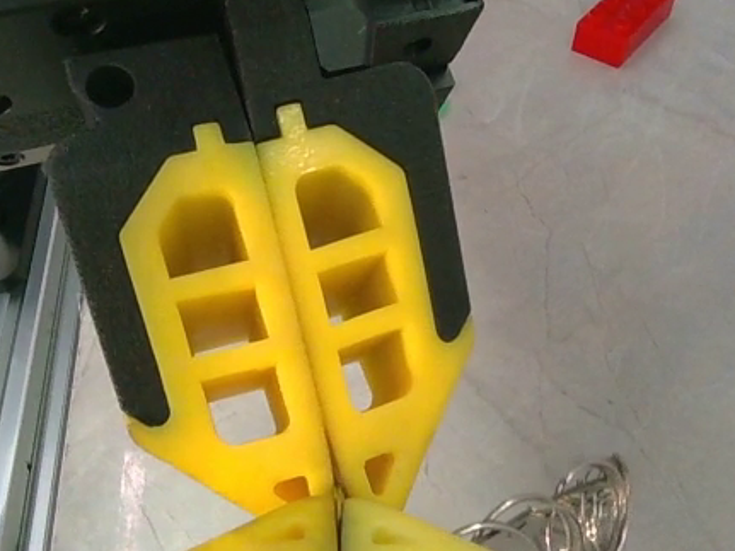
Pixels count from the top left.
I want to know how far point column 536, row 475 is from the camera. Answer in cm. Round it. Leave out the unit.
27

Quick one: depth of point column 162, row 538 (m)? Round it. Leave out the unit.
0.26

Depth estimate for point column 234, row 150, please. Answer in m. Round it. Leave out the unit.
0.09

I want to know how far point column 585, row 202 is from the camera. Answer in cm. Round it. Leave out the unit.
35

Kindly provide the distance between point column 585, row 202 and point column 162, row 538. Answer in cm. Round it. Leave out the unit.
25

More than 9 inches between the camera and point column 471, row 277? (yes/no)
Yes

